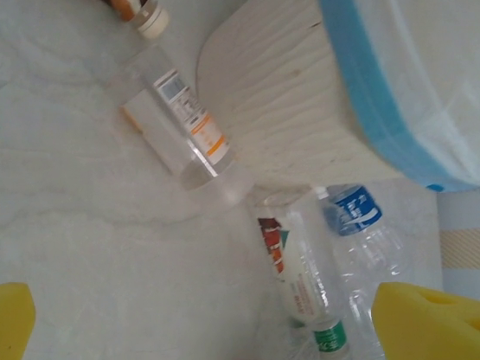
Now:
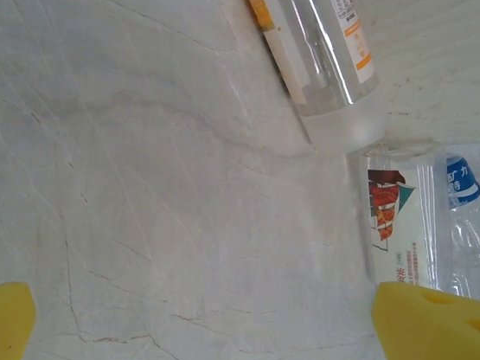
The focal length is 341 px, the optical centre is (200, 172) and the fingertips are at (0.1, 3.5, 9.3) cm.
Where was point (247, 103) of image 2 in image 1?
[134, 189]
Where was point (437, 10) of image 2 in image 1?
[267, 100]
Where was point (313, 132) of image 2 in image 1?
[199, 198]
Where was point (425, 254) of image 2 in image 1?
[309, 283]
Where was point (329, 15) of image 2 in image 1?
[178, 122]
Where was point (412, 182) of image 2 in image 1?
[286, 226]
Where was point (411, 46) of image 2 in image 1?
[261, 124]
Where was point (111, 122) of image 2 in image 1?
[13, 233]
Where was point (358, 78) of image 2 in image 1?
[211, 161]
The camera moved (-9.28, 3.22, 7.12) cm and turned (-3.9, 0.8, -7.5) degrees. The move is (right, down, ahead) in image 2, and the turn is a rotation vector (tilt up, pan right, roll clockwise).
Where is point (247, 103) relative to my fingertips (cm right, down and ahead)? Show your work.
In image 1: (134, 189)
Lens distortion: small
Without the rotation = (134, 189) rotated by (3.9, -0.8, 7.5) degrees = (129, 157)
Parallax in x = 129 - 247 = -118 px
Pixels from centre = 129 - 200 = -71 px
Depth = (focal length × move right - pixels from centre × move ahead) / parallax = (341 × (-9.28) - (-71) × 7.12) / (-118) = (-3164.48 - (-505.52)) / (-118) = -2658.96 / (-118) = 22.5 cm
Right of the camera = (x - centre x) × depth / focal length = (247 - 200) × 22.5 / 341 = 3.1 cm
Down from the camera = (y - centre y) × depth / focal length = (103 - 172) × 22.5 / 341 = -4.6 cm
Offset = (right, down, depth) - fingertips = (3.1, -4.6, 22.5) - (0.1, 3.5, 9.3) = (3.0, -8.1, 13.2) cm
Between the fingers? no
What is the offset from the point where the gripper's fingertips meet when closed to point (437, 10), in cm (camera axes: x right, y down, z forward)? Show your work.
In image 1: (267, 100)
Lens distortion: small
Without the rotation = (267, 100) rotated by (3.9, -0.8, 7.5) degrees = (274, 85)
Parallax in x = 274 - 437 = -163 px
Pixels from centre = 274 - 200 = 74 px
Depth = (focal length × move right - pixels from centre × move ahead) / parallax = (341 × (-9.28) - 74 × 7.12) / (-163) = (-3164.48 - 526.88) / (-163) = -3691.36 / (-163) = 22.6 cm
Right of the camera ≈ 15.9 cm
Down from the camera ≈ -10.9 cm
Offset = (right, down, depth) - fingertips = (15.9, -10.9, 22.6) - (0.1, 3.5, 9.3) = (15.8, -14.4, 13.3) cm
Between the fingers? no
